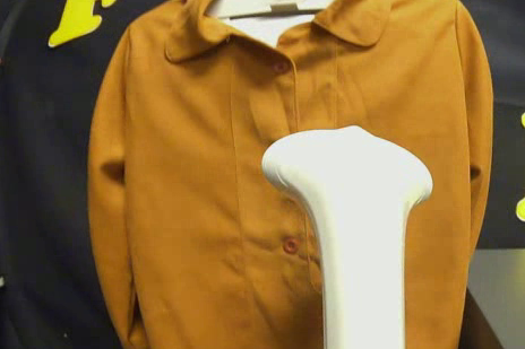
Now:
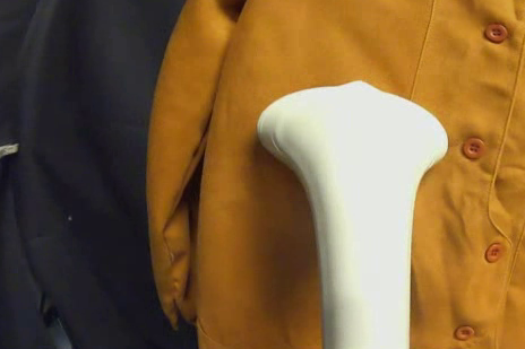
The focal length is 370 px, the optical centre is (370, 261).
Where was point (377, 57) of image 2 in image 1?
[212, 198]
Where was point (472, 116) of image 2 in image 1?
[283, 224]
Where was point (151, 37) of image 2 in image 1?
[85, 173]
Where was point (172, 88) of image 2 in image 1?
[102, 245]
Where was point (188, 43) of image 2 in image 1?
[99, 212]
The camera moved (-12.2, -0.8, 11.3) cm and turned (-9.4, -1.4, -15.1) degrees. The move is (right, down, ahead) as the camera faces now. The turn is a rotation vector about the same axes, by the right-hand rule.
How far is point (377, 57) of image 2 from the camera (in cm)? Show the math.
In image 1: (212, 198)
Lens distortion: too large to triangulate
Depth ~ 20.6 cm
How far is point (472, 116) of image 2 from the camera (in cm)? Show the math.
In image 1: (283, 224)
Lens distortion: too large to triangulate
Depth ~ 22.2 cm
